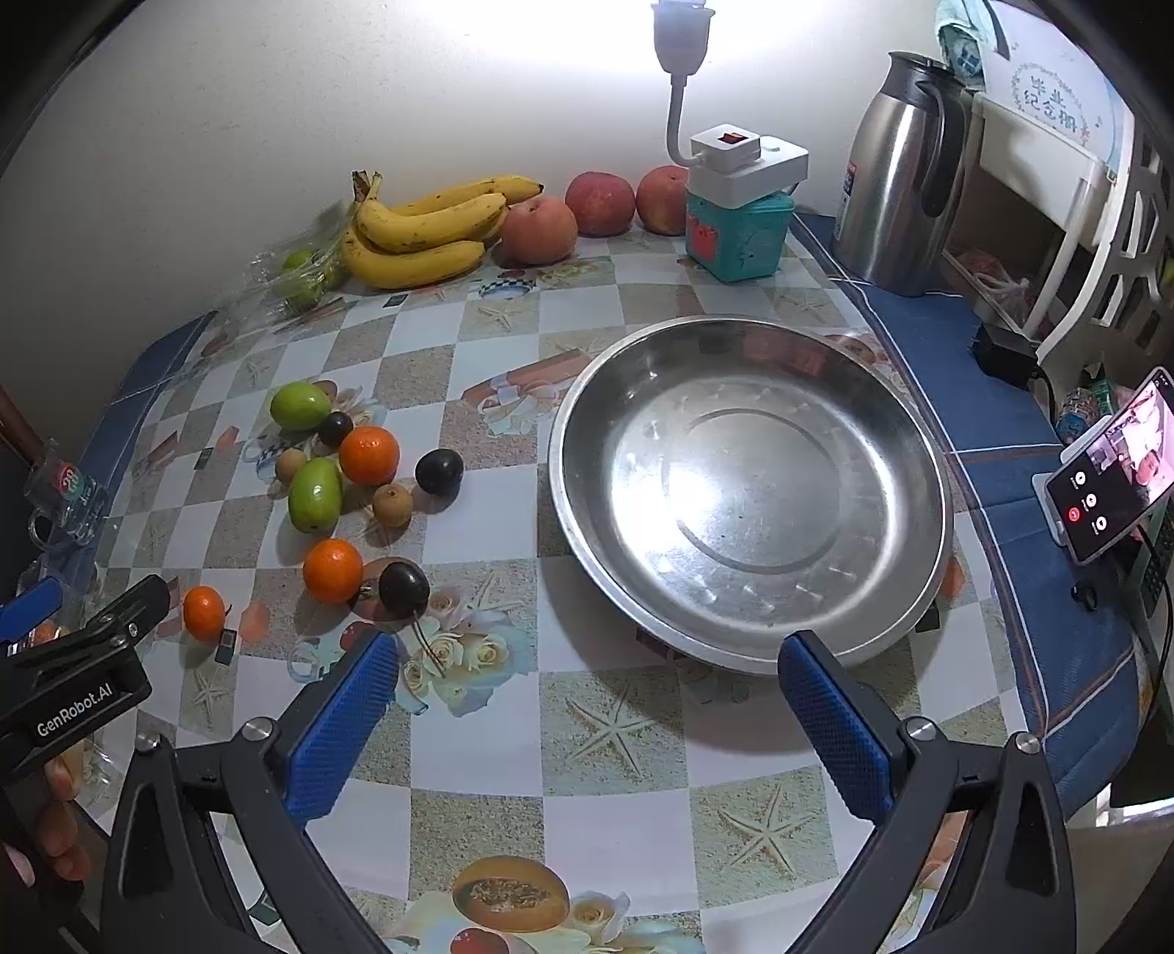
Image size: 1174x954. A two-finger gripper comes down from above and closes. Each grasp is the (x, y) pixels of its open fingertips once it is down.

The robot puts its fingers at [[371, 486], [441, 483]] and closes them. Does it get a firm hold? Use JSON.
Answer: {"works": false, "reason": "slips"}

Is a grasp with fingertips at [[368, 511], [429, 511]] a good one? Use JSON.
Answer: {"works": true}

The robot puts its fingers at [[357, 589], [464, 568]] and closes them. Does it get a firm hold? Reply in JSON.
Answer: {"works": false, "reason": "blocked"}

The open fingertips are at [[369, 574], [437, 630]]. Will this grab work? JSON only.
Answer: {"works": false, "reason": "blocked"}

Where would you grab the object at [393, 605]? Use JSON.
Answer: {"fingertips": [[380, 629], [435, 557]]}

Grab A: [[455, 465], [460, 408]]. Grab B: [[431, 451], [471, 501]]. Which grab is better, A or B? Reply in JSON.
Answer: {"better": "B", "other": "finger_hits_object"}

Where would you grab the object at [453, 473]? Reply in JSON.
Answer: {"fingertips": [[408, 454], [484, 509]]}

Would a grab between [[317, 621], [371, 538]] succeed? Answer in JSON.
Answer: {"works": true}

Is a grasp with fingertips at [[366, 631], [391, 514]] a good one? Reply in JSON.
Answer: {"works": false, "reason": "slips"}

